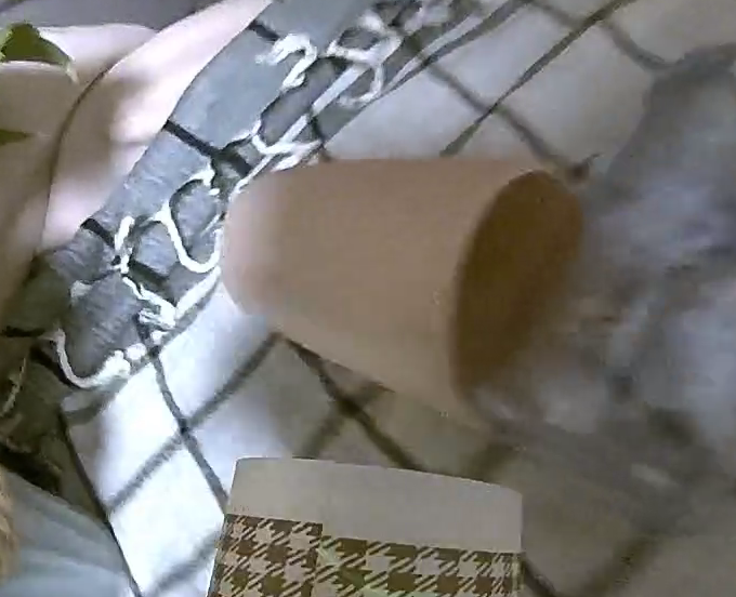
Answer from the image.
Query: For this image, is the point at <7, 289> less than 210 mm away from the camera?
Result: No.
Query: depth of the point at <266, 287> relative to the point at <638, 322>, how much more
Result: Approx. 83 mm.
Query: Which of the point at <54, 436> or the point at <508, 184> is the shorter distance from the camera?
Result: The point at <508, 184>.
